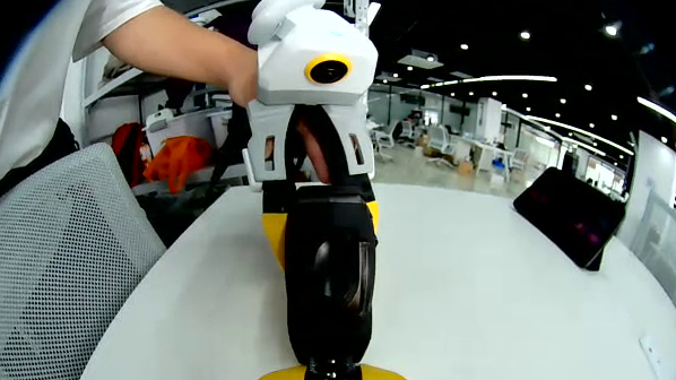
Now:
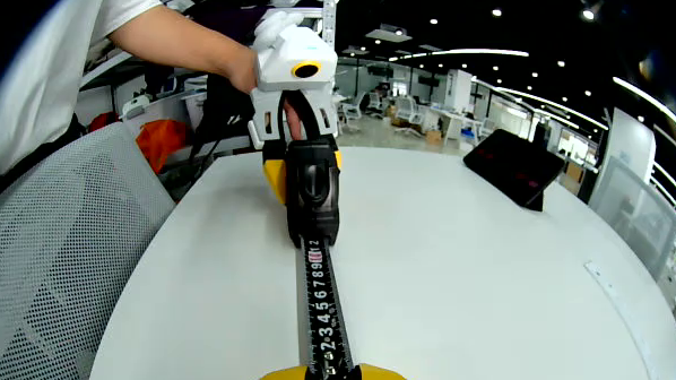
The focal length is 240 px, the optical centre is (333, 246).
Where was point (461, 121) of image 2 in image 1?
[493, 152]
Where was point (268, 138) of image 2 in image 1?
[268, 177]
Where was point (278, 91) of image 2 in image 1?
[288, 104]
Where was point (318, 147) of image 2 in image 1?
[341, 201]
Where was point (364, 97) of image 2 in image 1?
[397, 126]
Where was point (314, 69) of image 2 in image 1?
[341, 69]
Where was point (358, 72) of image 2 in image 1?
[391, 100]
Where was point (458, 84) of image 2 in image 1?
[488, 112]
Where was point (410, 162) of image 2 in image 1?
[456, 207]
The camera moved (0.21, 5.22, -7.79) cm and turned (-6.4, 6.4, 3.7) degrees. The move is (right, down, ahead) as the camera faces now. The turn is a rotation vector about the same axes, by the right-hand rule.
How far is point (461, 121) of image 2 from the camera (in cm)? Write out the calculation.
Same point in image 1: (493, 152)
Lens distortion: too large to triangulate
Depth ~ 359.3 cm
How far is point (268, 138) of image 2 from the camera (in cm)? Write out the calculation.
Same point in image 1: (268, 177)
Lens distortion: too large to triangulate
Depth ~ 22.6 cm
